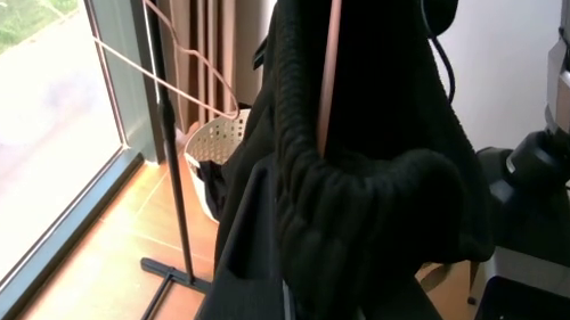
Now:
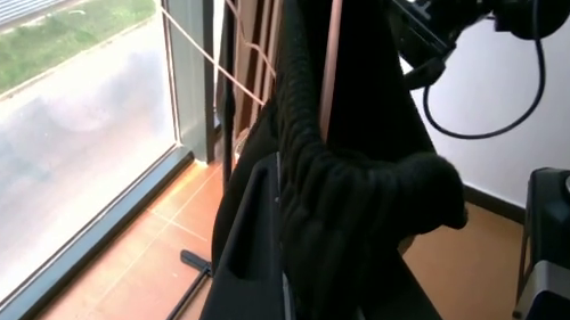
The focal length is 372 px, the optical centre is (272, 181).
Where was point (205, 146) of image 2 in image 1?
[154, 145]
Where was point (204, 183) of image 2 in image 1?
[157, 185]
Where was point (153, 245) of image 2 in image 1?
[111, 256]
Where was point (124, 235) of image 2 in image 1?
[78, 249]
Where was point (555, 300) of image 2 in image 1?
[504, 284]
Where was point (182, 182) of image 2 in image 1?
[135, 186]
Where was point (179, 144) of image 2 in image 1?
[126, 146]
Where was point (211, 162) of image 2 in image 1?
[162, 162]
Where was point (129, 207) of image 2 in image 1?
[80, 220]
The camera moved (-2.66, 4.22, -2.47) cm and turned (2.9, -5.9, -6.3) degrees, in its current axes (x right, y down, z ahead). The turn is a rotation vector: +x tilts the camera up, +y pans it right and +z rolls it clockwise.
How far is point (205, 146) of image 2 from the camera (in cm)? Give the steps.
In image 1: (154, 145)
Lens distortion: small
Corrected for the turn = (154, 145) rotated by (-2.9, 5.9, 6.3) degrees = (199, 154)
Parallax in y = 154 - 146 = 8 px, too small to triangulate
Depth by eye ≈ 172.5 cm
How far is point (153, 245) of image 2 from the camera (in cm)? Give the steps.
In image 1: (111, 256)
Lens distortion: small
Corrected for the turn = (111, 256) rotated by (-2.9, 5.9, 6.3) degrees = (145, 257)
Parallax in y = 257 - 245 = 12 px
Pixels from centre = 257 - 181 = 76 px
Depth = (focal length * move down - pixels from centre * move ahead) / parallax = (372 * 4.22 - 76 * (-2.47)) / 12 = (1569.84 - (-187.72)) / 12 = 1757.56 / 12 = 146.5 cm
